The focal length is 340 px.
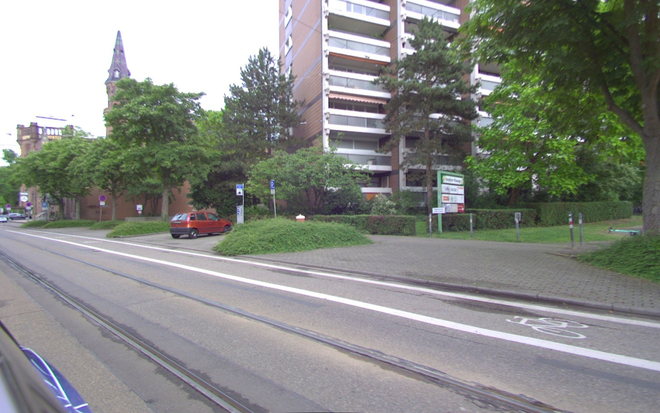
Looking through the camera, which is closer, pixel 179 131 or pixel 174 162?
pixel 174 162

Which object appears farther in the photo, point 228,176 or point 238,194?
point 228,176

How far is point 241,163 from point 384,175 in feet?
36.6

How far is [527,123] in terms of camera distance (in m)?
16.1

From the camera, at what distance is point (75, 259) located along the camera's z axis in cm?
1114

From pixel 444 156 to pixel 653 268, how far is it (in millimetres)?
16809

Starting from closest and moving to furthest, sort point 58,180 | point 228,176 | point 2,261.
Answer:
point 2,261 < point 228,176 < point 58,180

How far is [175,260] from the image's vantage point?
10.9 metres

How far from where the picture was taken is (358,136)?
27.0 m

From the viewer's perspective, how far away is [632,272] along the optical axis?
7055mm

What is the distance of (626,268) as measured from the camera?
7.26 metres

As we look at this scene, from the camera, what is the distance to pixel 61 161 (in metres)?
37.6

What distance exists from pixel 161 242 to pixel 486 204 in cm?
1823

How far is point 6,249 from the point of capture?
576 inches

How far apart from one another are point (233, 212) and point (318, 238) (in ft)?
52.9

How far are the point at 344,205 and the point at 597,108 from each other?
13.4 meters

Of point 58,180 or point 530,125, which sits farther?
point 58,180

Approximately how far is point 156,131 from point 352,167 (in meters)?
14.5

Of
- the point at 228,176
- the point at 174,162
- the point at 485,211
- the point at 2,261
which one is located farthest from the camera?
the point at 228,176

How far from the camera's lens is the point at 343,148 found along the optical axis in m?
27.2

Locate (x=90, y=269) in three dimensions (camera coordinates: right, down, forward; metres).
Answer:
(-6.21, 1.65, 9.09)

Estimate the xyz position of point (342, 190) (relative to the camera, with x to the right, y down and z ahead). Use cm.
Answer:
(121, -98, 2287)

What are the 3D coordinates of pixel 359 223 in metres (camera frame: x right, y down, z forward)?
(1.80, 0.93, 17.98)
